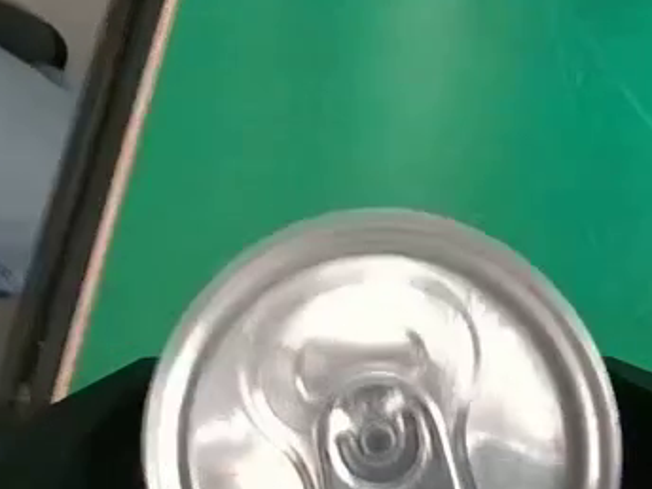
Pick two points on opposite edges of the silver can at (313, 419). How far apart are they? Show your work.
Actual span ≈ 5.6 cm
Edge pixels: (146, 419), (616, 419)
Span in the image = 616 - 146 = 470 px
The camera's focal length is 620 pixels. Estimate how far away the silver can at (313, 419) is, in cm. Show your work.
Distance = focal length * actual span / span in the image = 620 * 5.6 / 470 = 7.4 cm
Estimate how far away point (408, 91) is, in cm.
21.1
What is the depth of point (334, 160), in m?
0.21
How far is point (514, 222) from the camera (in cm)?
20.0
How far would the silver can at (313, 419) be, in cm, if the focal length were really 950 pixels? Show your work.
Distance = focal length * actual span / span in the image = 950 * 5.6 / 470 = 11.3 cm
